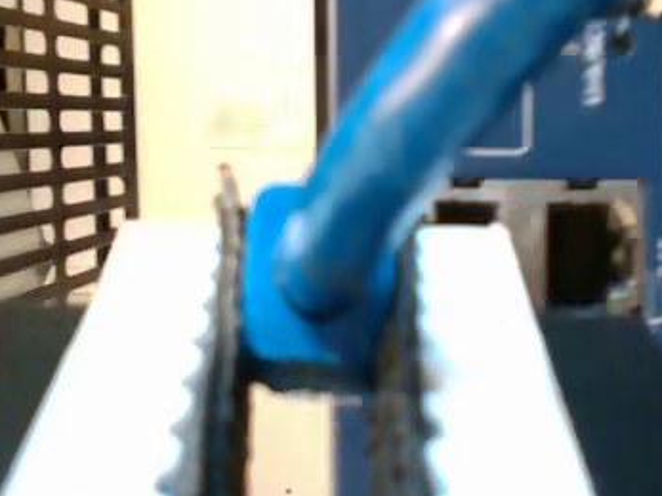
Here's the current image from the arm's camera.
- What's the distance from my viewpoint to the point at (x=468, y=414)? [millimeters] Answer in a sentence.
- Along the camera's viewing axis, the point at (x=468, y=414) is 80 millimeters out.
- I need to know which of the point at (x=33, y=14) and the dark port seen at (x=590, y=247) is farther from the camera. Answer in a sentence.
- Ranking the point at (x=33, y=14) and the dark port seen at (x=590, y=247) by depth, the farther comes out as the point at (x=33, y=14).
- So which is further, the point at (x=569, y=103) or the point at (x=75, y=111)? Answer in a sentence.
- Comparing the point at (x=569, y=103) with the point at (x=75, y=111), the object at greater depth is the point at (x=75, y=111).
- Can you tell how far the point at (x=647, y=260) is from the camera? [millimeters] Answer in a sentence.
- The z-distance from the camera to the point at (x=647, y=260) is 132 millimeters.
- What depth would a depth sensor at the camera report for the point at (x=609, y=159)? [millimeters] Answer in a sentence.
- Along the camera's viewing axis, the point at (x=609, y=159) is 132 millimeters out.
- Could you tell me how far apart the point at (x=75, y=111) and the dark port seen at (x=590, y=247) really are? [millimeters] Answer in a sentence.
- Measured in 3D, the distance from the point at (x=75, y=111) to the dark port seen at (x=590, y=247) is 397 millimeters.
- please estimate depth for the point at (x=16, y=248)
[millimeters] Answer in a sentence.
- Seen from the camera, the point at (x=16, y=248) lies at a depth of 441 millimeters.
